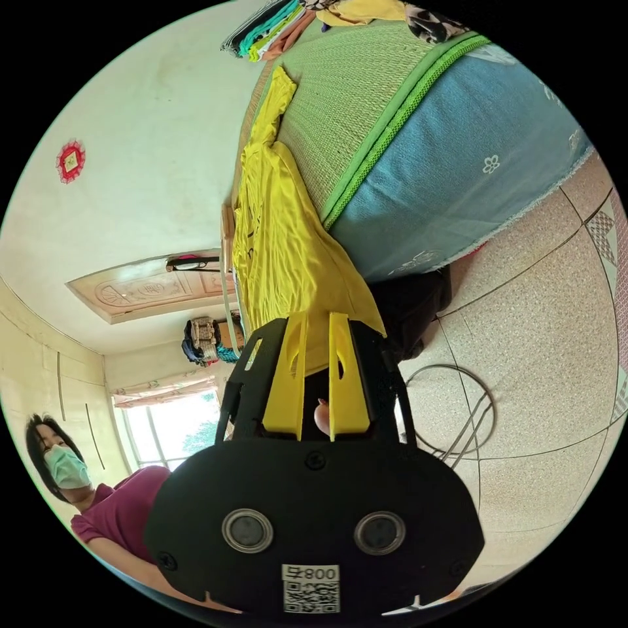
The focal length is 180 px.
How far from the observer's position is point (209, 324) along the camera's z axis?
2397 millimetres

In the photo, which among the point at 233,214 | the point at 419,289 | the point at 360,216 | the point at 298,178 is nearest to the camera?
the point at 360,216

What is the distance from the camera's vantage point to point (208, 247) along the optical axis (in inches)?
52.57

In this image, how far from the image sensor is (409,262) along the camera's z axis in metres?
0.27

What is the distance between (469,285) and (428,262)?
0.32 metres

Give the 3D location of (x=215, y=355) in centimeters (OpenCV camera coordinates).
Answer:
(-158.5, 56.7, 256.4)

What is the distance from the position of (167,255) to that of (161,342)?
2.44 metres

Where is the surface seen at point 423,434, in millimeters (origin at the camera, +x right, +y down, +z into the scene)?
(518, 559, 697)

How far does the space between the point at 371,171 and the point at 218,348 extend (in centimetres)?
285.4

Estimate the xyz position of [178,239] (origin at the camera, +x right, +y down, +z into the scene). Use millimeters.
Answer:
(-1091, -621, 1111)

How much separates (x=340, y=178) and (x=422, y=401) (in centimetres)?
87.5

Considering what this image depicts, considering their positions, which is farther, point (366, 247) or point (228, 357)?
point (228, 357)

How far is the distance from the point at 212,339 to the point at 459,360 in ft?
8.85

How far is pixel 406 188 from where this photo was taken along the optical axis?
0.404ft

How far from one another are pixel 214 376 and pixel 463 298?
3.55 m

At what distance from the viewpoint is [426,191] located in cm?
12.0

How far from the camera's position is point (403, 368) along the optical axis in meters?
0.79

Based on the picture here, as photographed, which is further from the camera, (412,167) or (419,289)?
(419,289)

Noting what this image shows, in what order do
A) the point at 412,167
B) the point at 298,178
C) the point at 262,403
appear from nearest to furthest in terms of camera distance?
1. the point at 262,403
2. the point at 412,167
3. the point at 298,178

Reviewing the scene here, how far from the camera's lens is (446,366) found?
1.910 feet

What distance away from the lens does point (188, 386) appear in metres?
2.68

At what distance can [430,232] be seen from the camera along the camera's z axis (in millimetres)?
175

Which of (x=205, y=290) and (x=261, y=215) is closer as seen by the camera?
(x=261, y=215)
